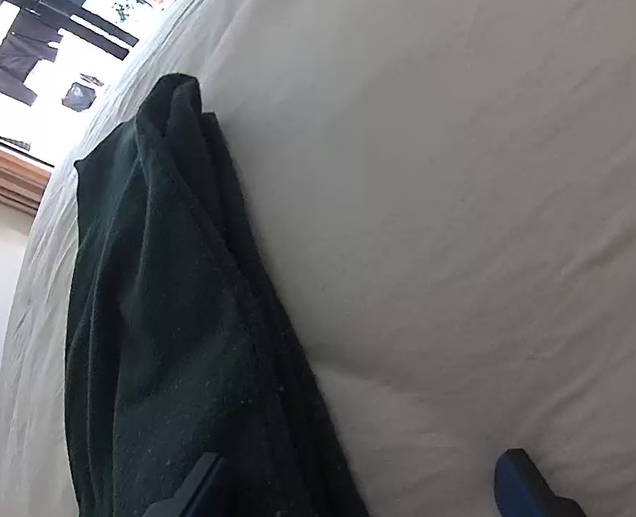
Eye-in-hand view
[request] is the spot at pixel [221, 347] further away than 12 centimetres from cam
(yes/no)
[reply] yes
[request] From where this photo was taken, how far away is the spot at pixel [272, 131]? Report lengths in centimetres. No need to be exact. Reply in plain English.
[reply] Measured from the camera, the spot at pixel [272, 131] is 25 centimetres away.
[request] In this image, which is closer: the spot at pixel [157, 36] or the spot at pixel [595, 45]? Reply in plain English.
[reply] Of the spot at pixel [157, 36] and the spot at pixel [595, 45], the camera is closer to the spot at pixel [595, 45].
[request] Depth to the spot at pixel [187, 430], please. Report lengths in centimetres. No need to be exact. Reply in plain English.
[reply] Relative to the camera, the spot at pixel [187, 430] sits at a depth of 14 centimetres.
[request] How far into the scene is the spot at pixel [402, 309], counting from the camera? Report lengths in centimetres. No need to be exact. Reply in plain English.
[reply] The camera's distance to the spot at pixel [402, 309] comes out to 13 centimetres.
[request] The spot at pixel [528, 390] — depth? Report lengths in centimetres. No need to be exact. Reply in plain English.
[reply] The spot at pixel [528, 390] lies at roughly 10 centimetres from the camera.
[request] Next, the distance between the spot at pixel [528, 390] and the spot at pixel [221, 347]. Report lengths in centimetres. No need to be exact. Reply in plain English.
[reply] The direct distance between the spot at pixel [528, 390] and the spot at pixel [221, 347] works out to 11 centimetres.
